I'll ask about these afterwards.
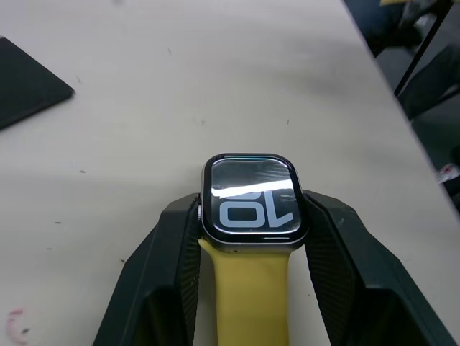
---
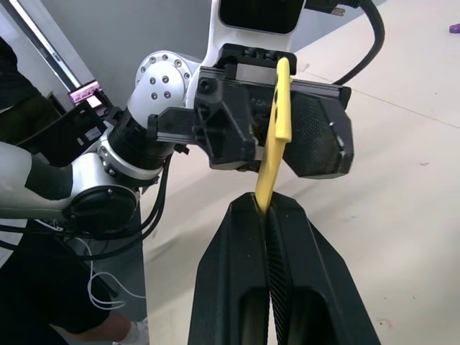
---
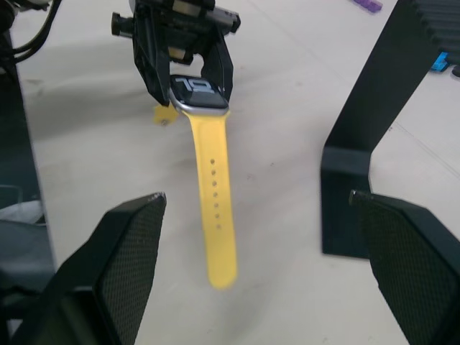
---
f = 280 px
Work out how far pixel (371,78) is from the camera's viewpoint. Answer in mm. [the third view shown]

230 mm.

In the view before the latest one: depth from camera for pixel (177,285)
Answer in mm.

312 mm.

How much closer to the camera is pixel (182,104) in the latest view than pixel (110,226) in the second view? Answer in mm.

128 mm.

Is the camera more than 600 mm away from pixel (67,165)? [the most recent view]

No.

